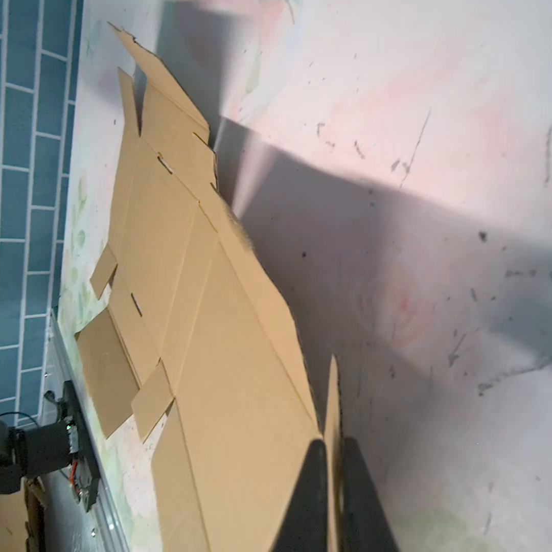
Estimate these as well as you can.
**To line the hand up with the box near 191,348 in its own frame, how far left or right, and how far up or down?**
10.1 centimetres left, 8.8 centimetres down

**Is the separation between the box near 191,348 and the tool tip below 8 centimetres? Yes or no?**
No

